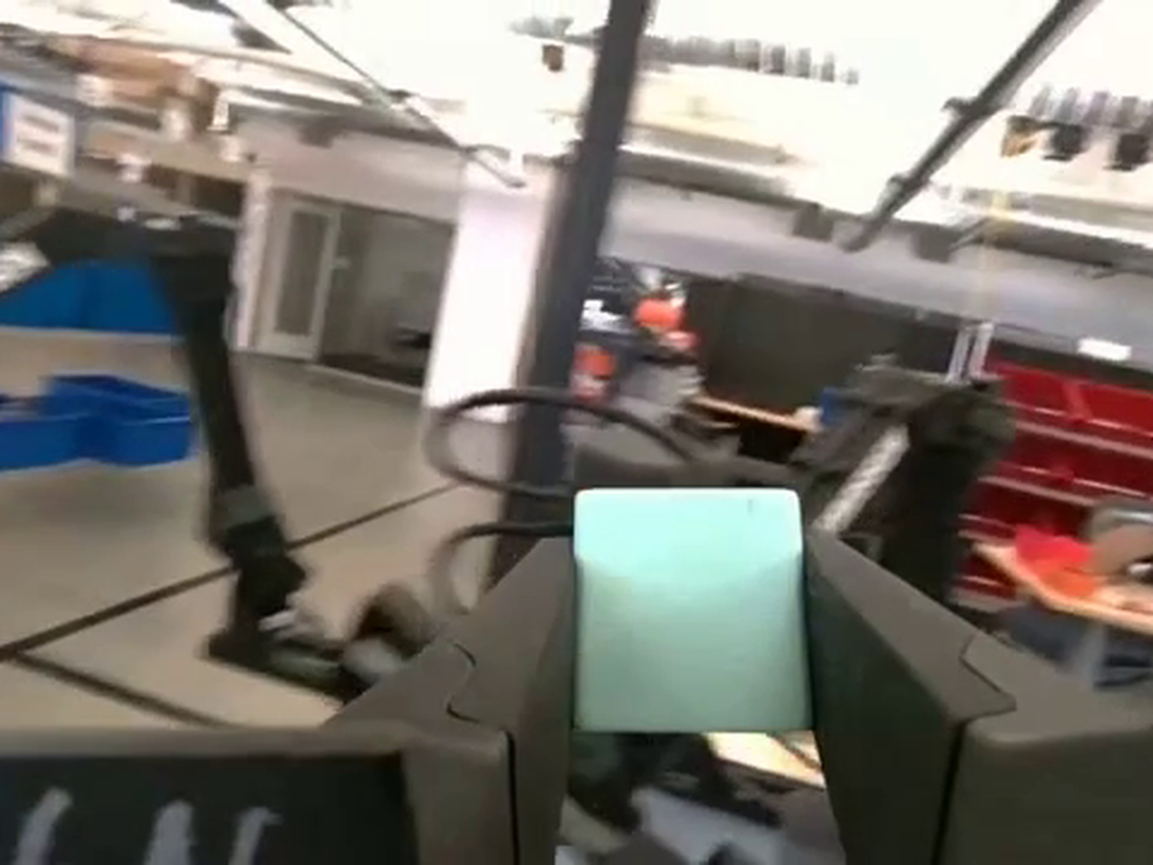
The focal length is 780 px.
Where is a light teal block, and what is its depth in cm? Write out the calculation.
Location: (693, 640)
Opposite edges: (691, 491), (691, 731)
Apparent size = 731 - 491 = 240 px
True size ≈ 3.0 cm
Distance from the camera = focal length · true size / apparent size = 780 · 3.0 / 240 = 9.8 cm
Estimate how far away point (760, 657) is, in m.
0.096
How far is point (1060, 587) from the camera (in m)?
2.159
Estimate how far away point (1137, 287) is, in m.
4.047
